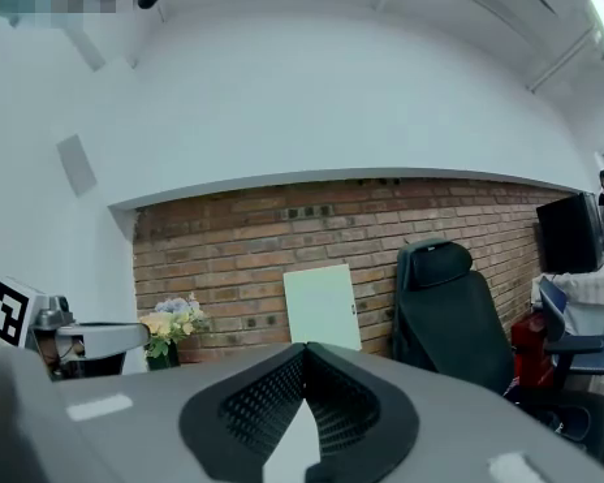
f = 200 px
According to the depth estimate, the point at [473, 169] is 76.1 cm from the camera.
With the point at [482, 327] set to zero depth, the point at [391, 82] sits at 24.4 cm.
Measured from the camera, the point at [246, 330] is 70.2 cm away.
